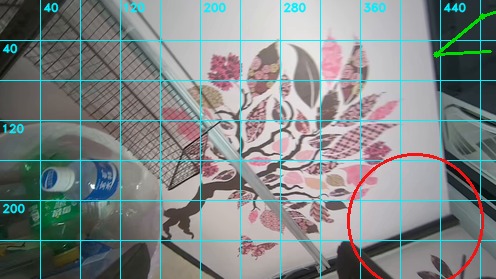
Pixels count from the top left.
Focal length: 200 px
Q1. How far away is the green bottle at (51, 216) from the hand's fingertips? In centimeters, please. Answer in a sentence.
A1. Distance from the claw tips to the green bottle at (51, 216) is estimated at 34.7 centimetres.

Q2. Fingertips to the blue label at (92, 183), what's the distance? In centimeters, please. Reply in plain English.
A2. Distance from the fingertips to the blue label at (92, 183): 31.1 centimetres.

